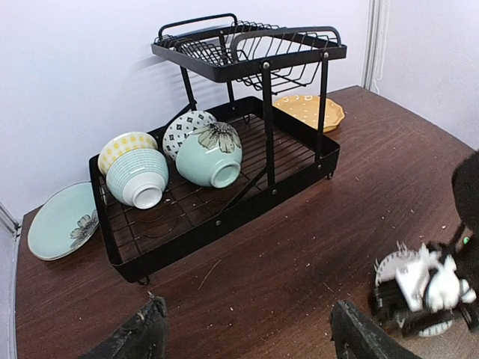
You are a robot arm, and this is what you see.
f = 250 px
How far is the floral teal bowl at (210, 155) in front of your fingers, counting only the gripper's forward direction?
Still 29.1 centimetres.

Which direction, left or right, aligns the end effector with the floral teal bowl at (210, 155)?
Left, I think.

